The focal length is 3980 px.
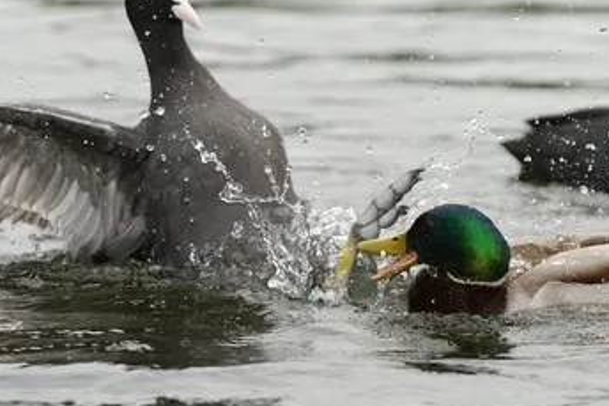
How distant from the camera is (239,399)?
11.9 metres

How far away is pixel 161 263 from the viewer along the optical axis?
15917mm

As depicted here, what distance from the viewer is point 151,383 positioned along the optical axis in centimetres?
1229

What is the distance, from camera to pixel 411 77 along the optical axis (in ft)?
74.6

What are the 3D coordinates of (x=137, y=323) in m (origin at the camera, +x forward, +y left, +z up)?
(14.13, 0.59, -0.43)

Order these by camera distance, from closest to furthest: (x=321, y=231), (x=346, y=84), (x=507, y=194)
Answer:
(x=321, y=231), (x=507, y=194), (x=346, y=84)

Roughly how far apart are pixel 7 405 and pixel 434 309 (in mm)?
2786

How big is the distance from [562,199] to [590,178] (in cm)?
39

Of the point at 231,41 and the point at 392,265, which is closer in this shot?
the point at 392,265

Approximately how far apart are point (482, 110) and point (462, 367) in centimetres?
890

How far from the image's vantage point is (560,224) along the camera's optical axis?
1774cm

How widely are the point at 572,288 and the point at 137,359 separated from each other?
1.86 metres

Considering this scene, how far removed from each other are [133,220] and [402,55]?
308 inches

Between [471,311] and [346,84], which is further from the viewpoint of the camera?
[346,84]

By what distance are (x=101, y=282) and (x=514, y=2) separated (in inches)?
440

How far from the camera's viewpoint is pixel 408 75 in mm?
22810

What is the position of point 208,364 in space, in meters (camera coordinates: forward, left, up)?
(12.84, 0.31, -0.52)

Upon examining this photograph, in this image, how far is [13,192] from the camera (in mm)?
16242

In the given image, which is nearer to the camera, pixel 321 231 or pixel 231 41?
pixel 321 231

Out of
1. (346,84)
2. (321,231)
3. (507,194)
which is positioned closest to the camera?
(321,231)

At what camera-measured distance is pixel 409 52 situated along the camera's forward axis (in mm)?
23888

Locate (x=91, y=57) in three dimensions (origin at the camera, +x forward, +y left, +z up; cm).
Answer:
(2420, 130, 88)

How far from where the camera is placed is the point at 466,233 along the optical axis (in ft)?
45.9
